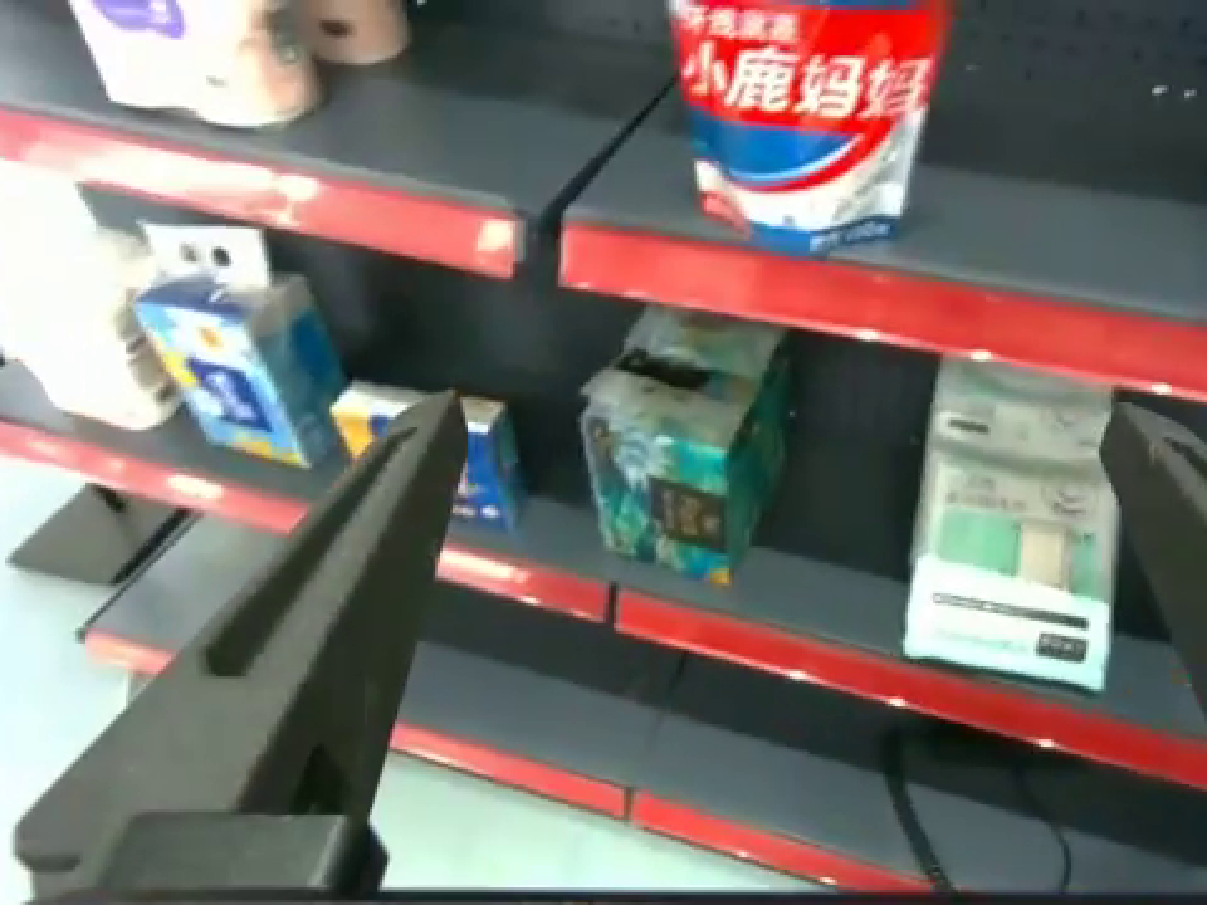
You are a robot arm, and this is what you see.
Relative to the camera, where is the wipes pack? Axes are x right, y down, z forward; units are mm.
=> (40, -206, 428)
